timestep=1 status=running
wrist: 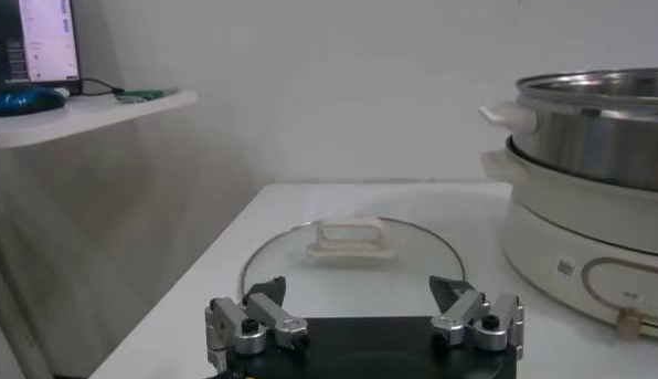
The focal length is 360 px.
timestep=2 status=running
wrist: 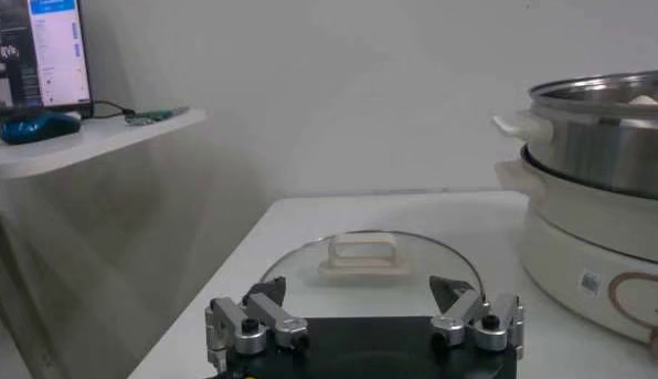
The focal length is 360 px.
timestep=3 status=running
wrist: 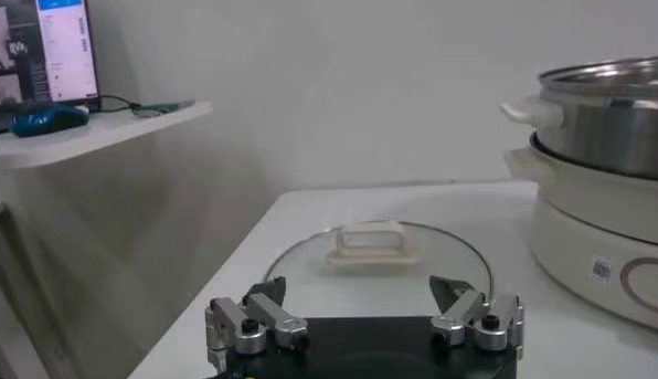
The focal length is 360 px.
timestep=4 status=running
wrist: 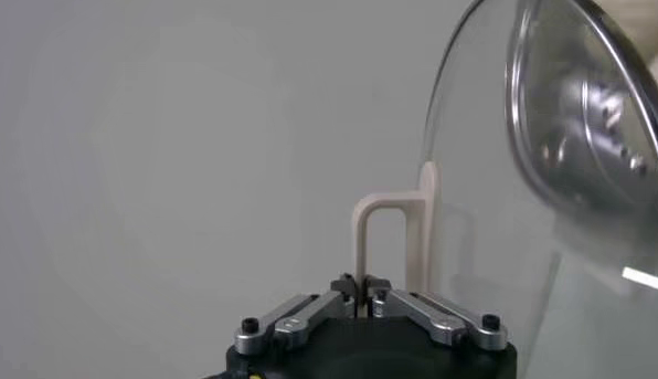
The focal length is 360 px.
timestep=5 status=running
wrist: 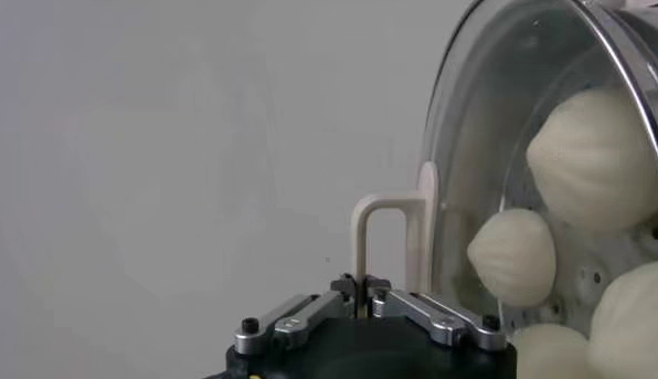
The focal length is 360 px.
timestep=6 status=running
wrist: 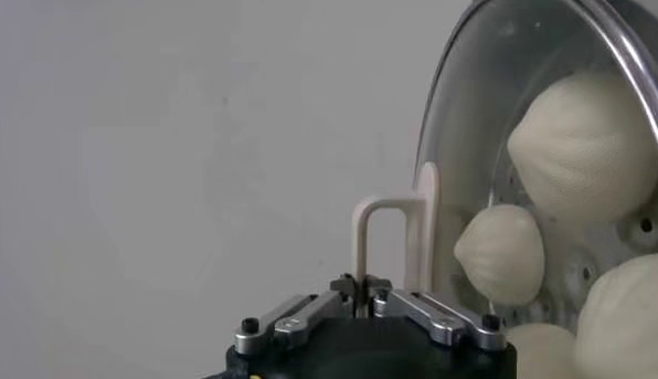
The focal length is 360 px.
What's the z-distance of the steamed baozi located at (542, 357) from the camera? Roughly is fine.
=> 20 cm.
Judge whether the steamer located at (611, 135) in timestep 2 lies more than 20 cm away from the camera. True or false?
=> True.
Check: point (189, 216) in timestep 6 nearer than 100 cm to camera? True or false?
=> True.
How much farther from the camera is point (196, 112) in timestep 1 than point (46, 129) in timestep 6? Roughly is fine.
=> 27 cm.
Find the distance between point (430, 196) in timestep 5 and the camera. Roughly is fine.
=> 23 cm.
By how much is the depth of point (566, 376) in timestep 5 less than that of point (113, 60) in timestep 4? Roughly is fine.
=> 29 cm.
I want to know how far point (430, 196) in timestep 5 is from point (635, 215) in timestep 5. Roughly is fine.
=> 11 cm.
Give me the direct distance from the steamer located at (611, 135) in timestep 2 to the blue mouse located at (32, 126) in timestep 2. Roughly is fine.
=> 66 cm.
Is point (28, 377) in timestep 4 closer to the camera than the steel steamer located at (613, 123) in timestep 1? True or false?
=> False.
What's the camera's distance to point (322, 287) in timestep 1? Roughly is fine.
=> 44 cm.
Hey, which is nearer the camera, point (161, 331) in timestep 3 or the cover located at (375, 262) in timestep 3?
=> The cover located at (375, 262) in timestep 3.
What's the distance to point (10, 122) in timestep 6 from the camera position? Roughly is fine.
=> 52 cm.
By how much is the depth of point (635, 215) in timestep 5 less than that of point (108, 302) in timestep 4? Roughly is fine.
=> 38 cm.
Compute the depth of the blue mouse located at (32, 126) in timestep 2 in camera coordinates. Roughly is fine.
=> 49 cm.
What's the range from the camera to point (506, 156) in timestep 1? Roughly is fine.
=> 42 cm.
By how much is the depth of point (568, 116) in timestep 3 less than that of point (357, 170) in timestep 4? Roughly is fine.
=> 19 cm.
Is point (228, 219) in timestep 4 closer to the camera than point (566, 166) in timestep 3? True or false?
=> False.
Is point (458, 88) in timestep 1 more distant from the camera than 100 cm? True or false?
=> False.
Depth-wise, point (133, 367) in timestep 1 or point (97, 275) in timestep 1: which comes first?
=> Point (133, 367) in timestep 1.
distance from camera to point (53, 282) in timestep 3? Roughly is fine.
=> 109 cm.
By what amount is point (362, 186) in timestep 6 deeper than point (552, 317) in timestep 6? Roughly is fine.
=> 27 cm.
